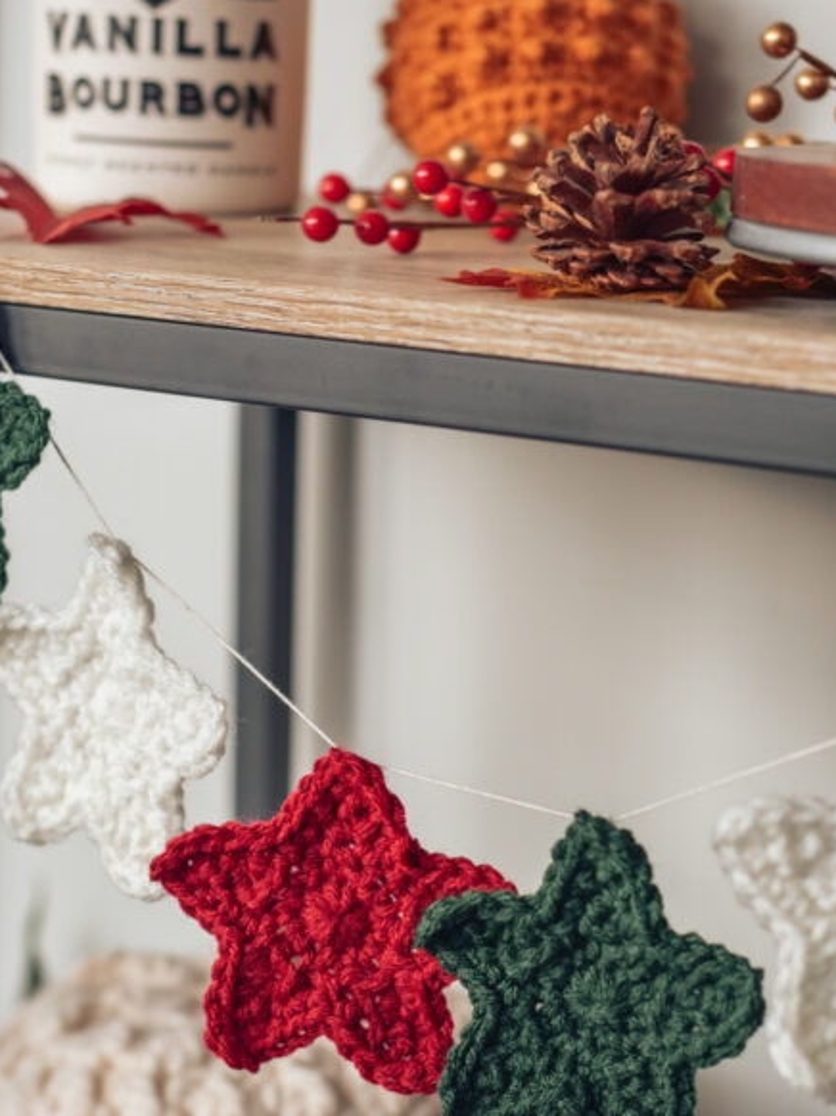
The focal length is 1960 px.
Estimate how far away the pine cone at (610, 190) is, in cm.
55.4
